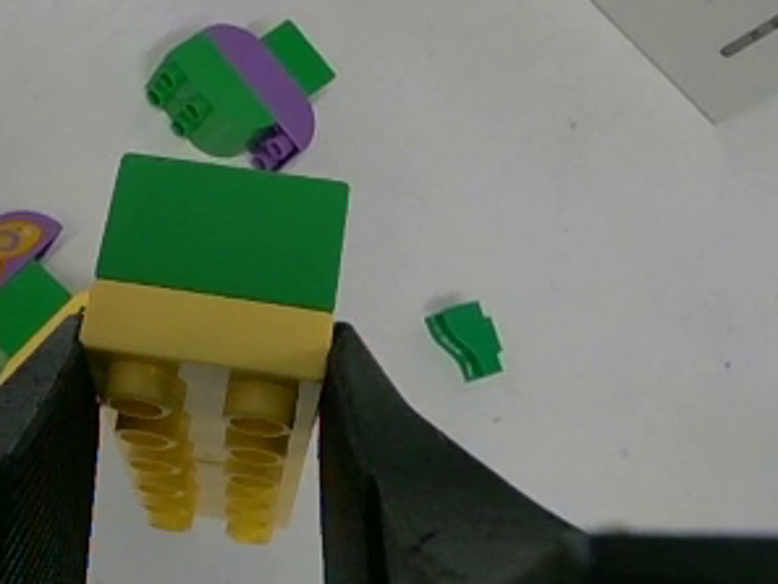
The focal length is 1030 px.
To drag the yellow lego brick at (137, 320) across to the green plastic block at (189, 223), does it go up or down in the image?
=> Up.
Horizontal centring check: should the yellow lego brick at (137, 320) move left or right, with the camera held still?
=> Right.
